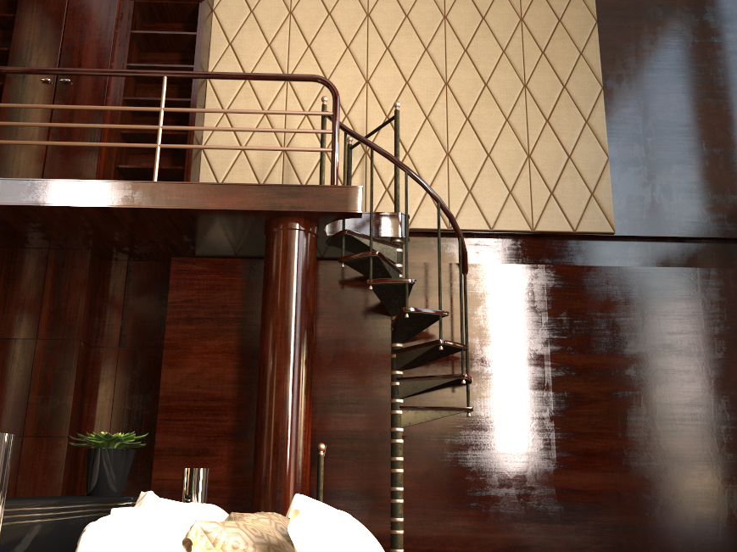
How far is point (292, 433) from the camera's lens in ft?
13.3

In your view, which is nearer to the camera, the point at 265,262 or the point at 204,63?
the point at 265,262

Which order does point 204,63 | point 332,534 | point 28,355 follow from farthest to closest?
point 204,63 → point 28,355 → point 332,534

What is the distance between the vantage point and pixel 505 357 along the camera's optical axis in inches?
180

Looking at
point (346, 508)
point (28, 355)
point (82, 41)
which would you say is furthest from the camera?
point (82, 41)

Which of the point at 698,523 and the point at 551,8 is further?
the point at 551,8

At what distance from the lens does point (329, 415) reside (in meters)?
4.45

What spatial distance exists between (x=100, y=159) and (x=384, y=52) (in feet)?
7.44

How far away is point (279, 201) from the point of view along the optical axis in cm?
429

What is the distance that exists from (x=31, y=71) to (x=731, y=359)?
459 centimetres

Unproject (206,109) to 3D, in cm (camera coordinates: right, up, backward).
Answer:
(-97, 99, -447)

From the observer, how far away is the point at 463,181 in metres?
5.50

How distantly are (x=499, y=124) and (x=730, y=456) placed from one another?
2.75 m

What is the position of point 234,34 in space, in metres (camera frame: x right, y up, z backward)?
(-1.03, 1.86, -5.77)

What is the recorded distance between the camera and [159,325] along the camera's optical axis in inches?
202

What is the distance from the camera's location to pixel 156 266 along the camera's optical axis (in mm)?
5237

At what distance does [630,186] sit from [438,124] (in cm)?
150

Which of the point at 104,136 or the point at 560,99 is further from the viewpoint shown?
the point at 560,99

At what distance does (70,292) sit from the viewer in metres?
4.93

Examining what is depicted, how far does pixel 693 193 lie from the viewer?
18.2ft

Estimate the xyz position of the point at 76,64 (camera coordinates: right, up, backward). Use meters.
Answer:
(-2.01, 1.46, -5.16)

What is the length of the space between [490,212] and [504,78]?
111 cm

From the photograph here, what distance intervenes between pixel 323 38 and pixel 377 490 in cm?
341
